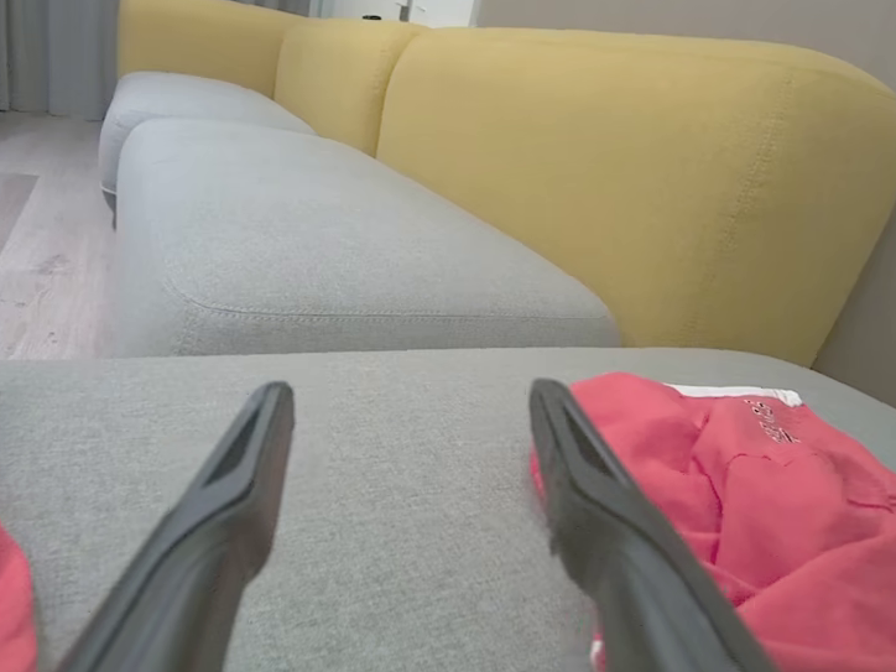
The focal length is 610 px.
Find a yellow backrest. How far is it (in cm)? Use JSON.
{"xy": [680, 160], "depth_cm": 73.5}
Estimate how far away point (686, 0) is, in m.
1.093
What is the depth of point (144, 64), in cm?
232.6
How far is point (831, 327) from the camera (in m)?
0.825
